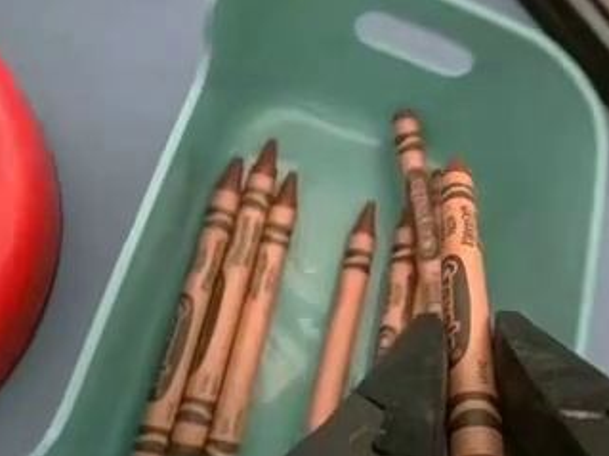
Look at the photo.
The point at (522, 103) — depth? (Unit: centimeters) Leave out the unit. 17.0
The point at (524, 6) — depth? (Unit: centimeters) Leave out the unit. 23.8
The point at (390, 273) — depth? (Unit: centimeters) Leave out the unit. 18.5
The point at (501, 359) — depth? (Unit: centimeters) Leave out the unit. 9.0
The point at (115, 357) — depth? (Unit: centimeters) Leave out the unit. 15.1
